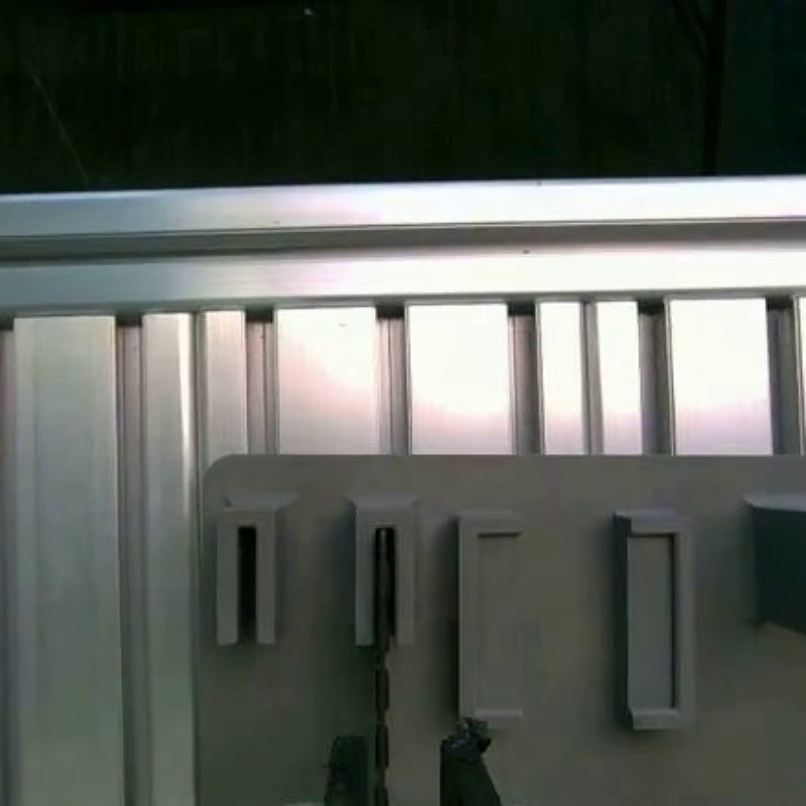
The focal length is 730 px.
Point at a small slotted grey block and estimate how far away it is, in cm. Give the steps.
Pixel: (654, 541)
Edges: (653, 511), (657, 729)
Size in the image = sqrt((657 - 653)**2 + (729 - 511)**2) = 218 px
Actual size ~ 6.0 cm
Distance from the camera = focal length * actual size / size in the image = 730 * 6.0 / 218 = 20.1 cm
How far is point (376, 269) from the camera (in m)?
0.220
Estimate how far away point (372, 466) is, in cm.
21.3
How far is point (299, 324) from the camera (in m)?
0.219
